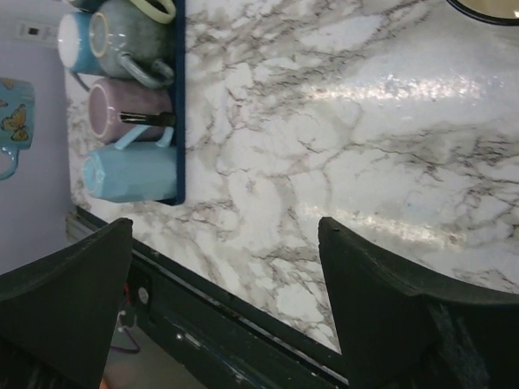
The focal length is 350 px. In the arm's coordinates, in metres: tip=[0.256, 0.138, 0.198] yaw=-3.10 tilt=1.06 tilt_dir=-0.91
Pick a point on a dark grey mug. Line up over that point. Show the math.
Dark grey mug: at (133, 46)
Spot straight below the gripper: (397, 189)
Error right in the image ≈ -0.280 m
Error up in the image ≈ 0.158 m
Image right, in the arm's axes = (cos(yaw), sin(yaw)) = (cos(-3.10), sin(-3.10)) = (-0.999, -0.042)
Image up, in the arm's axes = (-sin(yaw), cos(yaw)) = (0.042, -0.999)
Move = error right * image right + error up * image up = -0.280 * (-0.999, -0.042) + 0.158 * (0.042, -0.999) = (0.286, -0.146) m
New position = tip + move = (0.256, 0.138) + (0.286, -0.146) = (0.542, -0.008) m
Length of the move = sqrt(0.286^2 + (-0.146)^2) = 0.321 m
Lined up to begin with (within 0.02 m)? 0.321 >= 0.02, so no
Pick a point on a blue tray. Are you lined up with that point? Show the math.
Blue tray: at (178, 88)
Spot straight below the gripper: (397, 189)
Error right in the image ≈ -0.272 m
Error up in the image ≈ 0.113 m
Image right, in the arm's axes = (cos(yaw), sin(yaw)) = (cos(-3.10), sin(-3.10)) = (-0.999, -0.042)
Image up, in the arm's axes = (-sin(yaw), cos(yaw)) = (0.042, -0.999)
Move = error right * image right + error up * image up = -0.272 * (-0.999, -0.042) + 0.113 * (0.042, -0.999) = (0.276, -0.101) m
New position = tip + move = (0.256, 0.138) + (0.276, -0.101) = (0.532, 0.037) m
Length of the move = sqrt(0.276^2 + (-0.101)^2) = 0.294 m
Lined up (within 0.02 m)? 0.294 >= 0.02, so no
